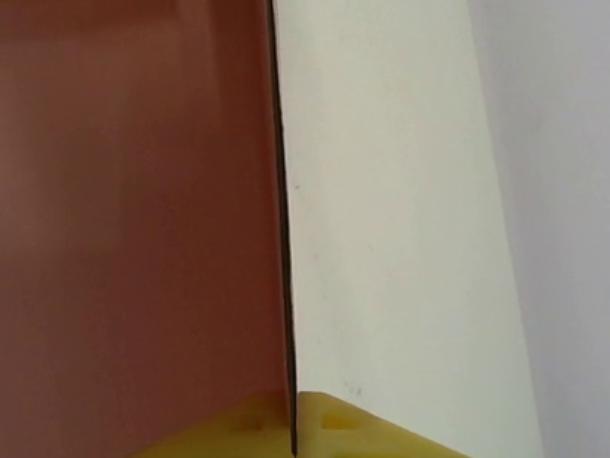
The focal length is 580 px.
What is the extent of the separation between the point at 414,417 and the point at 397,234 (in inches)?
4.13

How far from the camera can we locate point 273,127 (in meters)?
0.22

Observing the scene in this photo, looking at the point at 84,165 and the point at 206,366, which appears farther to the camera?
the point at 206,366

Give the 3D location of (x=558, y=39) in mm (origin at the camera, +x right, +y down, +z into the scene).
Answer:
(188, -141, 430)

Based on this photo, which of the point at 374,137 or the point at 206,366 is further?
the point at 374,137

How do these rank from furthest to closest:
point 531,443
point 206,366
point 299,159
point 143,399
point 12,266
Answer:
1. point 531,443
2. point 299,159
3. point 206,366
4. point 143,399
5. point 12,266

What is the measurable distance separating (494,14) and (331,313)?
30.6cm

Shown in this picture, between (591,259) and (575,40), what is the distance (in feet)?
0.58

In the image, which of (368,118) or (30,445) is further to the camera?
(368,118)

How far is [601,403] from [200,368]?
0.46m

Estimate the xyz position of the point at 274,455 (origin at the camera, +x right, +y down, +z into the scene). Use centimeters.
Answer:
(-0.4, 2.8, 7.2)

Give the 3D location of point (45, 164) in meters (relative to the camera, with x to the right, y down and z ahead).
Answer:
(-0.069, -0.017, 0.151)

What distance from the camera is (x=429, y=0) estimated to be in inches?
13.99

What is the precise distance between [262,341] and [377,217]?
105mm

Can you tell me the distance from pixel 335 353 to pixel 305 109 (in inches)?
4.32

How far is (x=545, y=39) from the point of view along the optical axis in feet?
1.43

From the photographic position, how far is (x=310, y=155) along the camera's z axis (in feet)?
0.82

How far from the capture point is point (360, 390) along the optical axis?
0.28m

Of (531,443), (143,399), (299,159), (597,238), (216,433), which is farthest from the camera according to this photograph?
(531,443)

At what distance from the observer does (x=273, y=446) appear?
0.245 feet

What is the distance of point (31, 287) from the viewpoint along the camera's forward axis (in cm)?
14.8

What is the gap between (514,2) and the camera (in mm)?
435

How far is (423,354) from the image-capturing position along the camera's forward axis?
0.34 meters
